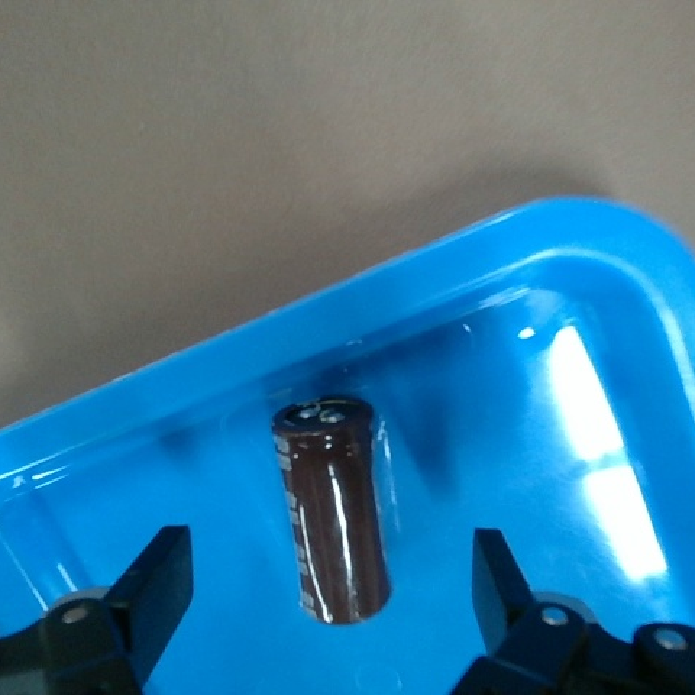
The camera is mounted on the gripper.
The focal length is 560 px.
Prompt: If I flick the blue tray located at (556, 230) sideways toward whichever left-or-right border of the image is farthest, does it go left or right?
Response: left

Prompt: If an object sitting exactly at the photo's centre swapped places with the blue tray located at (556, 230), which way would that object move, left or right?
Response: right

